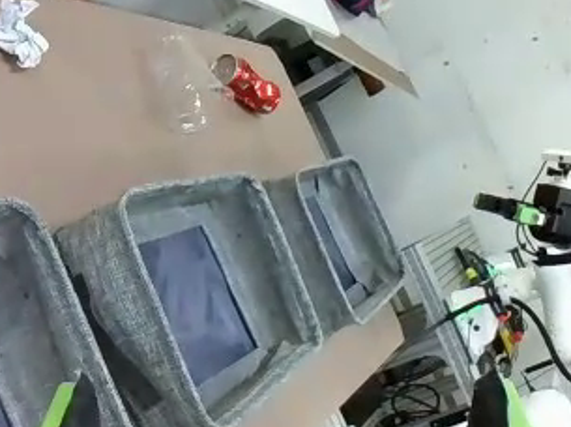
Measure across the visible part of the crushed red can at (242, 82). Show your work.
True size ≈ 11.7 cm
Endpoints: (215, 61), (274, 107)
Size in pixels = √((274 - 215)² + (107 - 61)²) = 75 px
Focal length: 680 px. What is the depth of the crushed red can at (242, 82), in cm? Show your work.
Depth = focal length · true size / size in pixels = 680 · 11.7 / 75 = 106.1 cm
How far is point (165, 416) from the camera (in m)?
0.55
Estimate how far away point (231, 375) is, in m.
0.71
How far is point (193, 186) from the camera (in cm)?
67.7
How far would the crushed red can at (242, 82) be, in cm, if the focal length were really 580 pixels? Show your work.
Depth = focal length · true size / size in pixels = 580 · 11.7 / 75 = 90.5 cm
